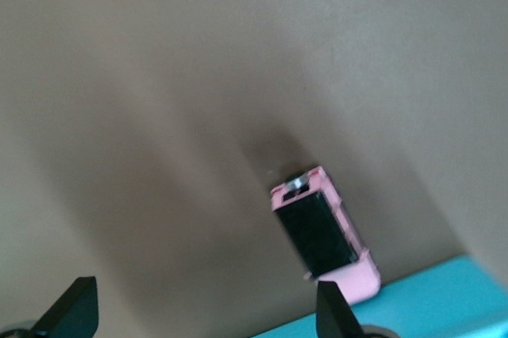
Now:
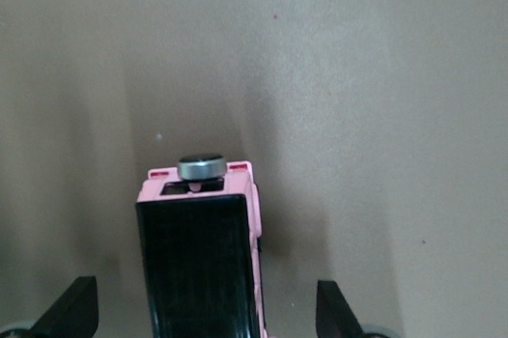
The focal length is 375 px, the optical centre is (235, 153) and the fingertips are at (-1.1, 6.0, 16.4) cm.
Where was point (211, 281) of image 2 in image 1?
[320, 235]
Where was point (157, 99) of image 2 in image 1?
[261, 153]
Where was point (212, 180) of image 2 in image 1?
[303, 186]
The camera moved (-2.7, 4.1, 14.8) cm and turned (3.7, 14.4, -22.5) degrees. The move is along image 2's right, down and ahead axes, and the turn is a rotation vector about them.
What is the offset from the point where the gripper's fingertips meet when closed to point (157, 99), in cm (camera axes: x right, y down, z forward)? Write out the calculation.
In image 1: (261, 153)
Lens distortion: small
Without the rotation = (261, 153) rotated by (-3.7, -14.4, 22.5) degrees = (161, 168)
Disparity in y = 168 - 99 = 69 px
Pixels from centre = 168 - 153 = 15 px
Depth = (focal length · move down - pixels from centre · move ahead) / disparity = (375 · 4.1 - 15 · 14.8) / 69 = (1537.5 - 222) / 69 = 1315.5 / 69 = 19.1 cm
Right of the camera = (x - centre x) · depth / focal length = (157 - 235) · 19.1 / 375 = -4.0 cm
Down from the camera = (y - centre y) · depth / focal length = (99 - 153) · 19.1 / 375 = -2.8 cm
Offset = (right, down, depth) - fingertips = (-4.0, -2.8, 19.1) - (-1.1, 6.0, 16.4) = (-2.9, -8.8, 2.7) cm
If I closed now, would that point be between the fingertips? no
